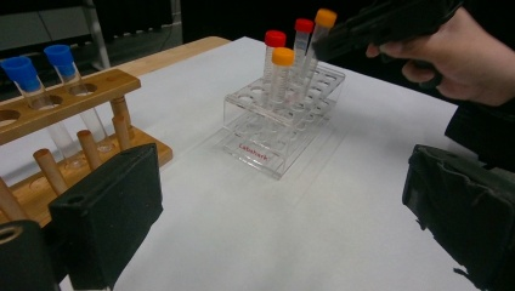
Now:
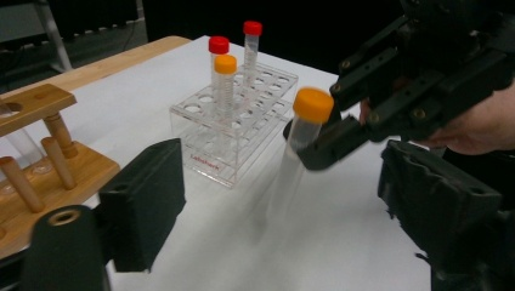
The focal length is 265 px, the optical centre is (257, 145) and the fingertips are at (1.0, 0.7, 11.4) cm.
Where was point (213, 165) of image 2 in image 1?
[261, 155]
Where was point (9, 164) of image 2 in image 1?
[86, 137]
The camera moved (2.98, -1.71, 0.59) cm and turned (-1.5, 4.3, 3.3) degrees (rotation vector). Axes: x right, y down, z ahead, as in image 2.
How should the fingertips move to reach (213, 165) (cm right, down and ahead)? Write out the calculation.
In image 1: (261, 155)
Lens distortion: small
With the camera's turn undone = (261, 155) rotated by (1.5, -4.3, -3.3) degrees = (241, 148)
Disparity in x = 241 - 213 = 28 px
Pixels from centre = 241 - 257 = -16 px
Depth = (focal length * move right - pixels from centre * move ahead) / disparity = (265 * 2.98 - (-16) * 0.59) / 28 = (789.7 - (-9.44)) / 28 = 799.14 / 28 = 28.5 cm
Right of the camera = (x - centre x) * depth / focal length = (213 - 257) * 28.5 / 265 = -4.7 cm
Down from the camera = (y - centre y) * depth / focal length = (165 - 145) * 28.5 / 265 = 2.2 cm
Offset = (right, down, depth) - fingertips = (-4.7, 2.2, 28.5) - (1.0, 0.7, 11.4) = (-5.7, 1.5, 17.1) cm
Between the fingers? no
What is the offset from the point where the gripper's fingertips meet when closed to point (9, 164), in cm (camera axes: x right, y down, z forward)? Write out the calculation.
In image 1: (86, 137)
Lens distortion: small
With the camera's turn undone = (86, 137) rotated by (1.5, -4.3, -3.3) degrees = (56, 140)
Disparity in x = 56 - 9 = 47 px
Pixels from centre = 56 - 257 = -201 px
Depth = (focal length * move right - pixels from centre * move ahead) / disparity = (265 * 2.98 - (-201) * 0.59) / 47 = (789.7 - (-118.59)) / 47 = 908.29 / 47 = 19.3 cm
Right of the camera: about -18.3 cm
Down from the camera: about 1.4 cm
Offset = (right, down, depth) - fingertips = (-18.3, 1.4, 19.3) - (1.0, 0.7, 11.4) = (-19.3, 0.7, 7.9) cm
Between the fingers? no
